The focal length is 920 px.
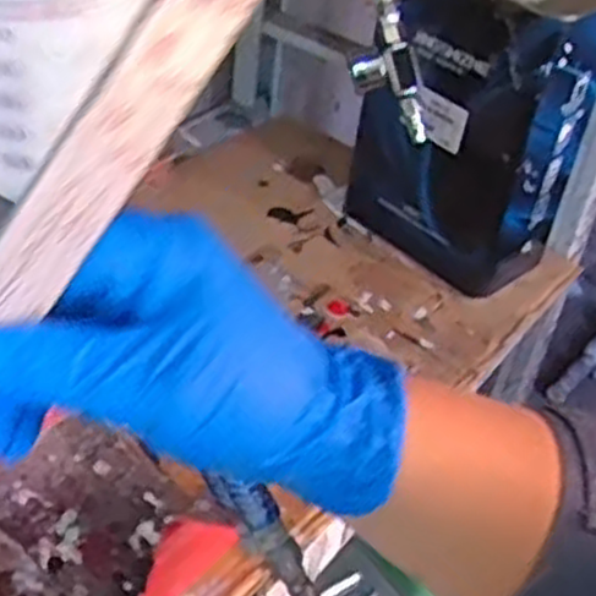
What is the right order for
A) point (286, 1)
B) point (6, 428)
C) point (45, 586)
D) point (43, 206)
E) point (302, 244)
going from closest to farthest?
point (43, 206) → point (6, 428) → point (45, 586) → point (302, 244) → point (286, 1)

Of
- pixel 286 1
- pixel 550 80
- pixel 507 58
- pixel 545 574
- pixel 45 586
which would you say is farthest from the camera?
pixel 286 1

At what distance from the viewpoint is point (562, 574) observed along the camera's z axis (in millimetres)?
345

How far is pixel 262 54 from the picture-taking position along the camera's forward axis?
100.9 cm

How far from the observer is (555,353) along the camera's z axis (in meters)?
1.527

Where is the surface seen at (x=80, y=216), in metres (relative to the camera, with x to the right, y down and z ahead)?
(-0.062, -0.023, 0.255)

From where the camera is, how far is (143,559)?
0.560m

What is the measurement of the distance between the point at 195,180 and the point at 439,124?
0.256 metres

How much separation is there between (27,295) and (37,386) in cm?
2.6

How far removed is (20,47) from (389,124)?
47.0 centimetres

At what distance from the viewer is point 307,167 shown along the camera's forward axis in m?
0.921

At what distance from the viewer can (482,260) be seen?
788 millimetres

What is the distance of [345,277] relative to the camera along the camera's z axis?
2.642 ft

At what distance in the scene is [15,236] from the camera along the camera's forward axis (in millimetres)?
250

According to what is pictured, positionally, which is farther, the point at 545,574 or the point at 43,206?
the point at 545,574

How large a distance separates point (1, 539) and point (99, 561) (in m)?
0.061

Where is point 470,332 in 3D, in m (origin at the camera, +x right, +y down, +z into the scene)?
(0.139, 0.026, 0.769)

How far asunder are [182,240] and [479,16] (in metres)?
0.557

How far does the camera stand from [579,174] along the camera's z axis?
793mm

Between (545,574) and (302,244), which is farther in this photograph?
(302,244)

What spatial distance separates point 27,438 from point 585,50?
0.534 m

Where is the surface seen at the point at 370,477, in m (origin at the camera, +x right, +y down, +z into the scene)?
(0.023, 0.058, 0.312)

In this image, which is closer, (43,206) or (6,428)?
(43,206)
